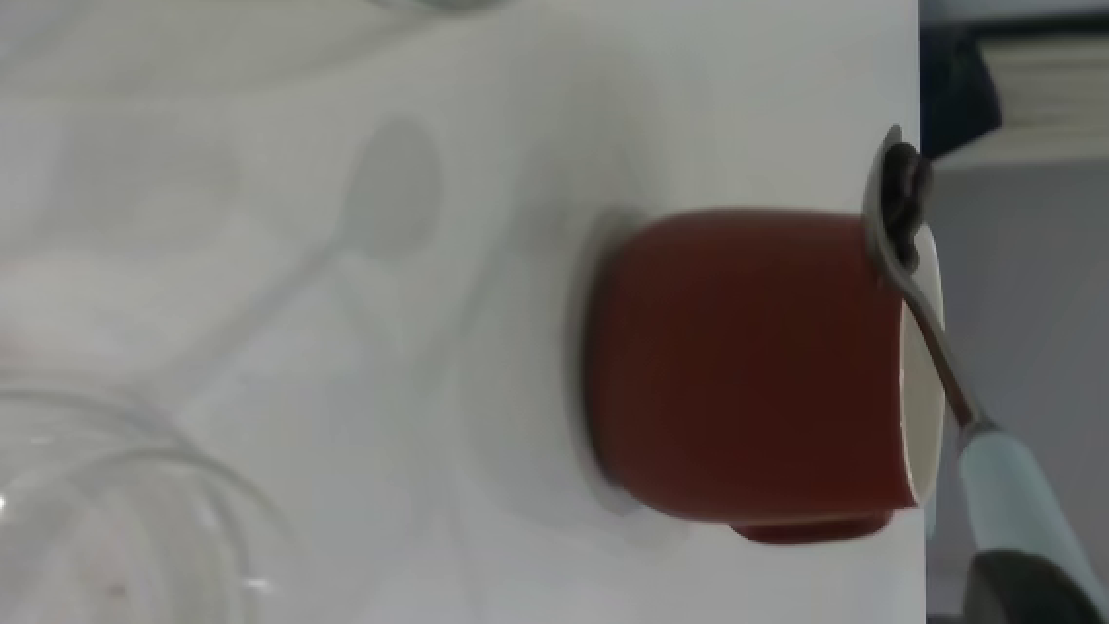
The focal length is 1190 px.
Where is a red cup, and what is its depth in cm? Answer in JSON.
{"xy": [751, 365], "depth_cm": 30.4}
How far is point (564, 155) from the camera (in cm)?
32.6
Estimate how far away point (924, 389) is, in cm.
35.8
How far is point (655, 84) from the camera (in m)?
0.392
